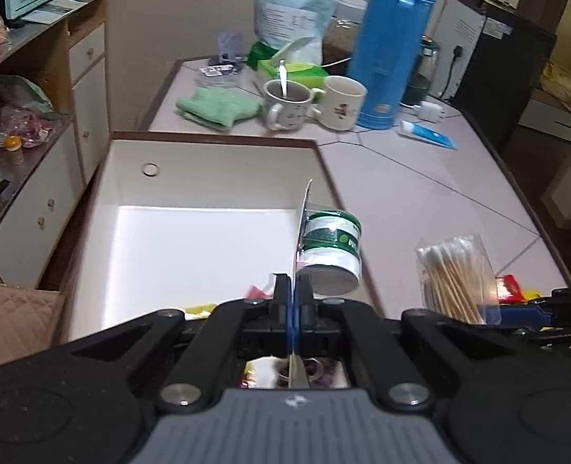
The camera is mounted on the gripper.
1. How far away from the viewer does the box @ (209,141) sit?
433 mm
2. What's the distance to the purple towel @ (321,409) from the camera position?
I can't spot any purple towel.
